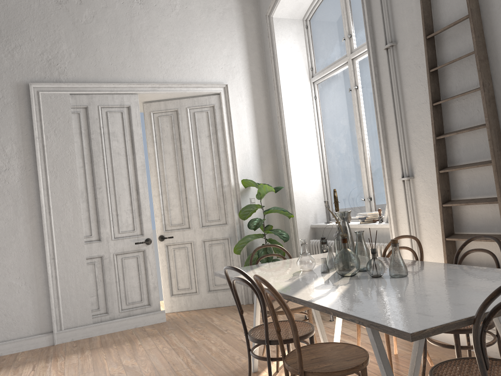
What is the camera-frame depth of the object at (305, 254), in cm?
304.5
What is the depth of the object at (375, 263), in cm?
253.2
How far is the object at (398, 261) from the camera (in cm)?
246.8
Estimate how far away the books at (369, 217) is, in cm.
482.3
